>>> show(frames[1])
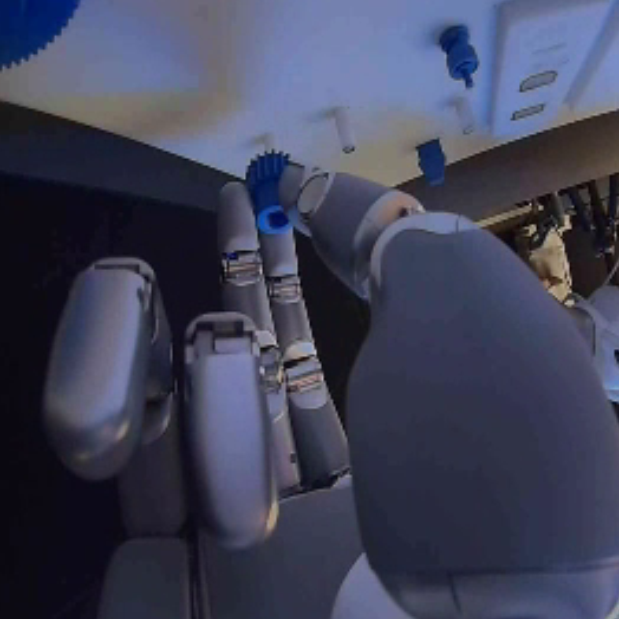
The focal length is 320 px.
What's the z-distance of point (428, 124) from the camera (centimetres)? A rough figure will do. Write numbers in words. eighteen centimetres
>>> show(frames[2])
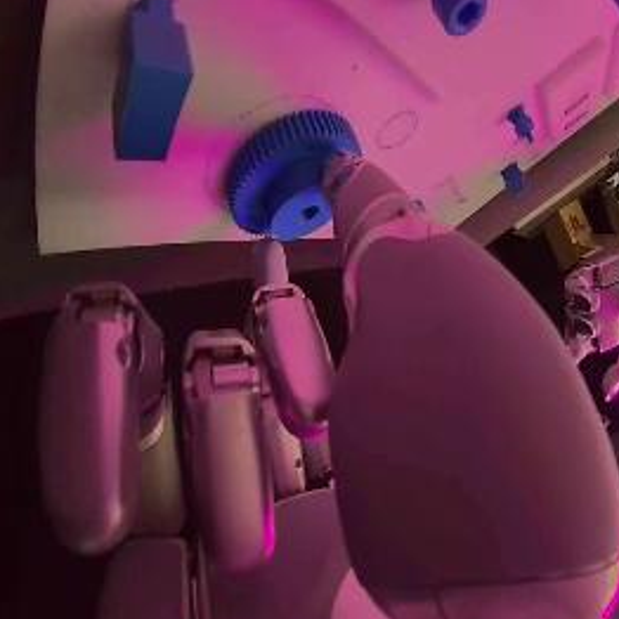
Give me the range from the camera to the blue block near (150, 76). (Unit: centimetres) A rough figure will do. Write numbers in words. five centimetres
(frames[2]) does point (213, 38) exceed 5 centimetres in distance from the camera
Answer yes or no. yes
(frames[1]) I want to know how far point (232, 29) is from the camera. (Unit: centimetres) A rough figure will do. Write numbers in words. nine centimetres
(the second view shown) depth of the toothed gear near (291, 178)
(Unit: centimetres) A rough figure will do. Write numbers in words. twelve centimetres
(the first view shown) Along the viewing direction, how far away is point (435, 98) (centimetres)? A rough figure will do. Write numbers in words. sixteen centimetres
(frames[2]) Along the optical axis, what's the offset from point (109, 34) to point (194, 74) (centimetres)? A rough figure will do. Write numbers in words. two centimetres
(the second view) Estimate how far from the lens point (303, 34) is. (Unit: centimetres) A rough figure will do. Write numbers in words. eight centimetres
